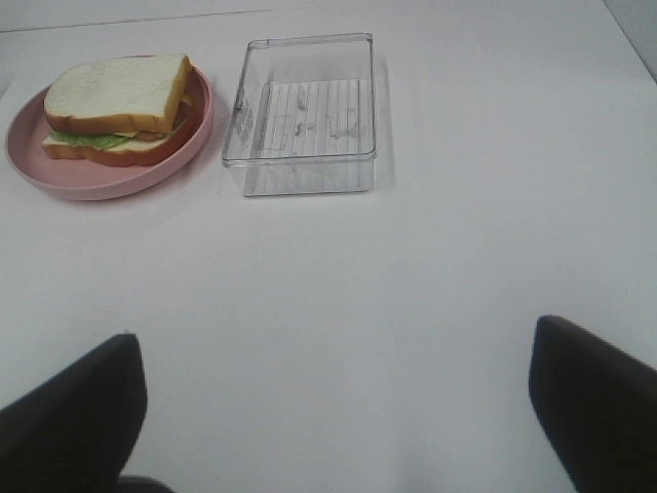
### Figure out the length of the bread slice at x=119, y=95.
Roughly 13.7 centimetres at its longest.

